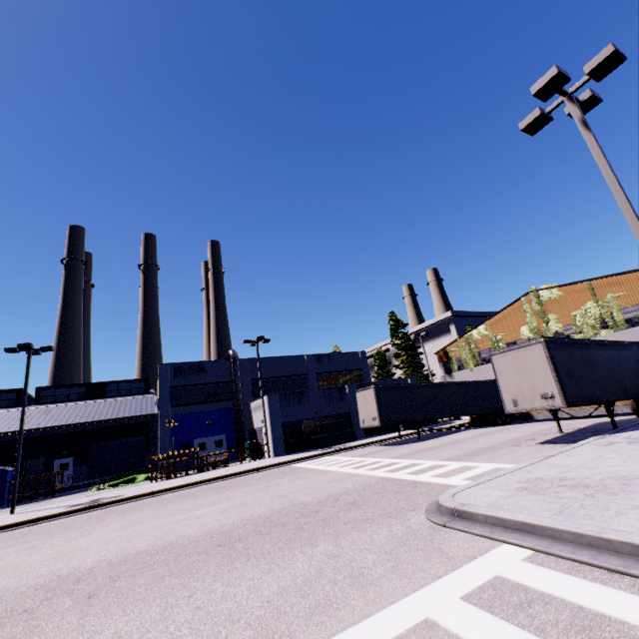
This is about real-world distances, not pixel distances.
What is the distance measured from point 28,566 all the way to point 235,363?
81.8 ft

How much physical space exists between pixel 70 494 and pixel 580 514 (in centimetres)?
3310

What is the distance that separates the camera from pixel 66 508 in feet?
55.5

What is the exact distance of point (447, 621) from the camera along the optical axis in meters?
3.86

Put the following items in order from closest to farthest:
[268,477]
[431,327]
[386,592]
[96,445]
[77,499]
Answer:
1. [386,592]
2. [268,477]
3. [77,499]
4. [96,445]
5. [431,327]

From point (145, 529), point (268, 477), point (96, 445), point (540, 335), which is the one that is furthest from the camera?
point (96, 445)

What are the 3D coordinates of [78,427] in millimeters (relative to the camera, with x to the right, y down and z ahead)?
(-24858, 11168, 32938)

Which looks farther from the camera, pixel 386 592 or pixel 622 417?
pixel 622 417

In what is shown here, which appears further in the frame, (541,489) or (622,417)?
(622,417)

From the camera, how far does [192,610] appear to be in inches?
201

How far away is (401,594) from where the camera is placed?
180 inches

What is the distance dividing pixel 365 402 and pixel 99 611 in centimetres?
1983

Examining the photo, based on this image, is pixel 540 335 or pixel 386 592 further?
pixel 540 335

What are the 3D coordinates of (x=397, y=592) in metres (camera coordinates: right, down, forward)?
(1.14, 3.97, 4.64)

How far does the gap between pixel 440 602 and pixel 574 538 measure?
2506 mm

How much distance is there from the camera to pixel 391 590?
471 cm

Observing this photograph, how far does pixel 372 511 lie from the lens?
28.0 feet

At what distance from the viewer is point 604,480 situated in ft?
23.1

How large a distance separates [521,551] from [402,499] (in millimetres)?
4301

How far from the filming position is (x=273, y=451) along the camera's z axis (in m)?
25.8

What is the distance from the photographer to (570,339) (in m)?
14.2

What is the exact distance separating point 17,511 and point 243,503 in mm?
19073

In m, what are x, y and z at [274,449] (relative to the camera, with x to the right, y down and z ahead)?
(-3.67, 10.51, 25.78)
